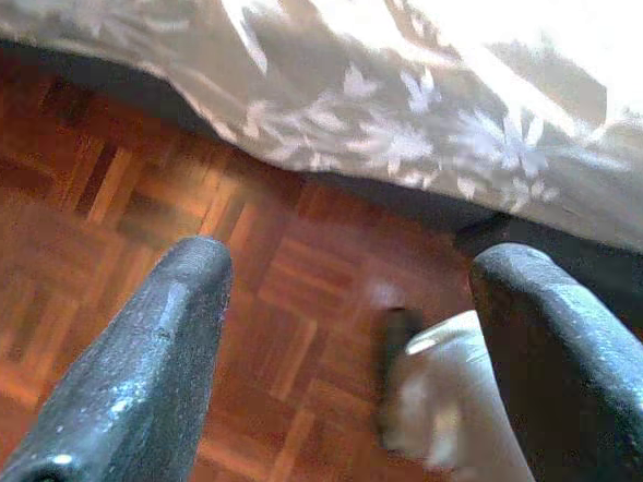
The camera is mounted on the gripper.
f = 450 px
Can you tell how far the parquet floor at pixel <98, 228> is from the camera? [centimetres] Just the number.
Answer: 71.7
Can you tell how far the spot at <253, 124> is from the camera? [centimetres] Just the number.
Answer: 39.1
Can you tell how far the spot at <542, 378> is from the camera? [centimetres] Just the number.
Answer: 7.3
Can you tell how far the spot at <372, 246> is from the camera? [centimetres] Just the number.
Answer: 69.6
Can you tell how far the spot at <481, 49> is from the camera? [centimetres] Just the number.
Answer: 26.6
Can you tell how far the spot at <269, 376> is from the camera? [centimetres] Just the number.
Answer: 69.3
